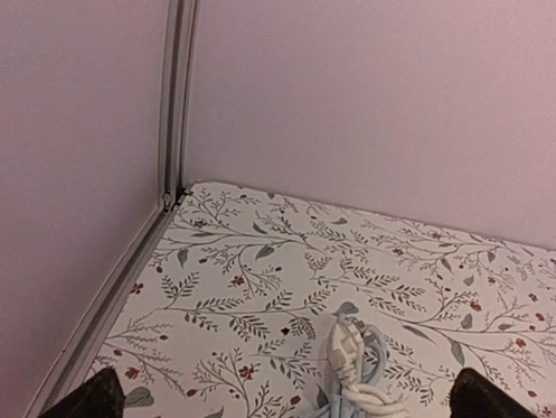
What's the camera depth reading for point (529, 74), in cm? Reply in plain English. Answer: Around 43 centimeters.
Tell me how far it is between point (140, 47) and point (440, 66). Give it in cm. Reply in plain English. Answer: About 37 centimeters.
Give an estimate of the distance between point (441, 205) and point (529, 74). Give it in cm. Reply in plain English. Answer: Estimated: 24 centimeters.
Estimate the distance from the camera to point (52, 238). Give it in cm. Reply in plain English. Answer: Approximately 29 centimeters.
Which one is less deep in the scene, point (527, 391) or point (440, 66)? Reply in plain English. Answer: Point (527, 391) is closer to the camera.
